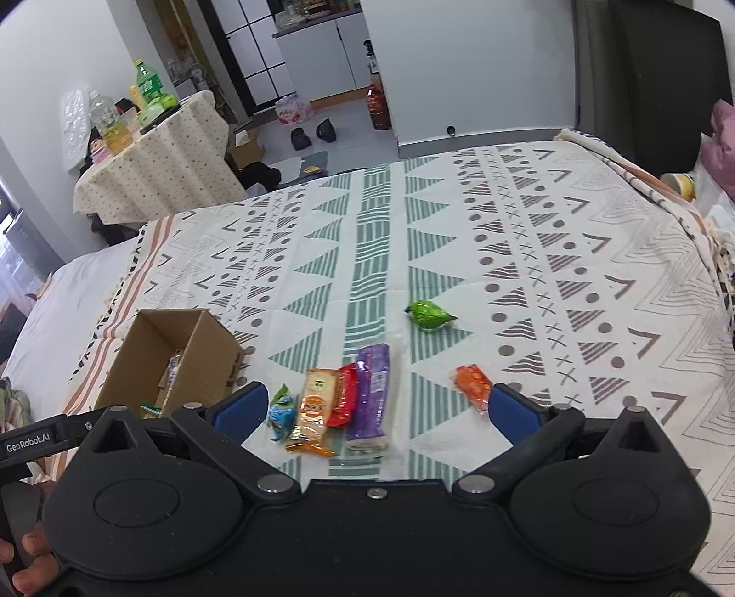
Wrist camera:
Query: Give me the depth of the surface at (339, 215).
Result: 61.9 centimeters
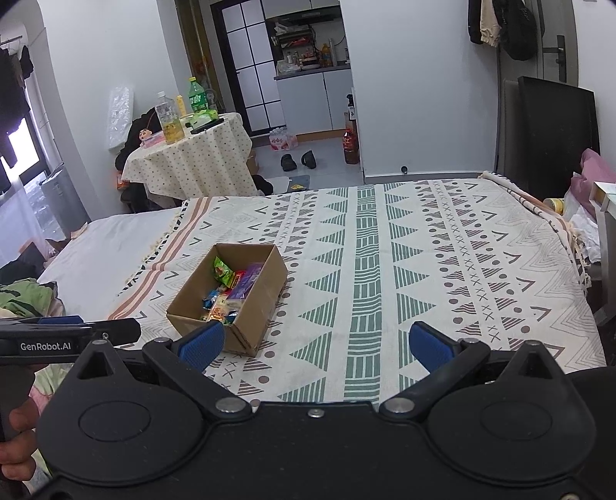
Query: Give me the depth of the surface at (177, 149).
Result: 99.7 centimeters
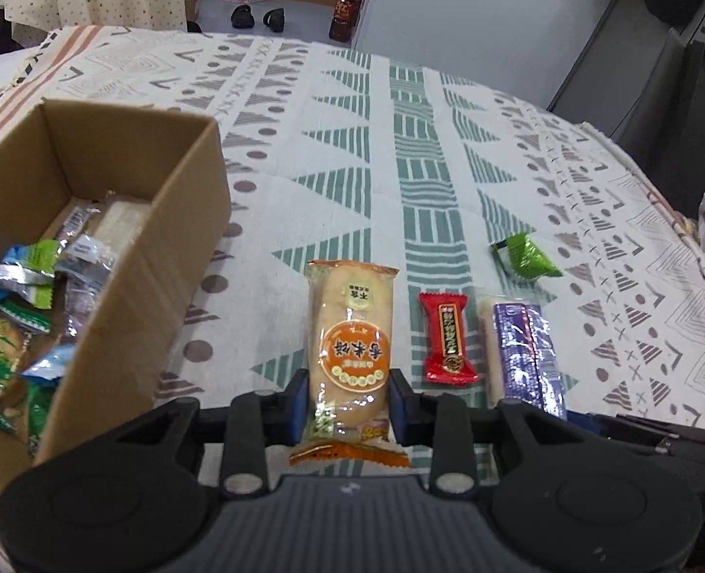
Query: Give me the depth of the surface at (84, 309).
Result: 16.8 centimeters
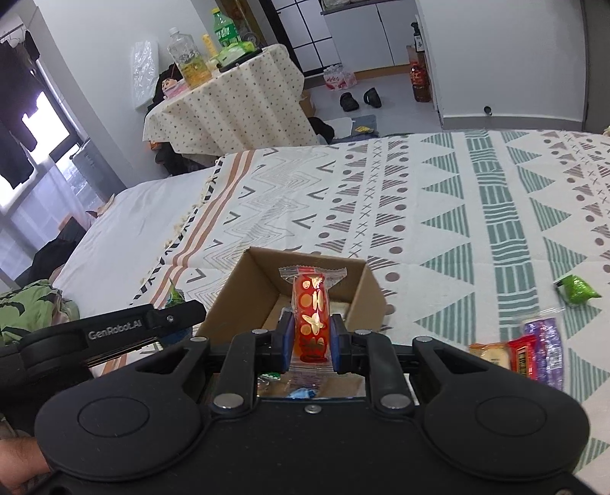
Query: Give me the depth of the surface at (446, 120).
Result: 135.5 centimeters
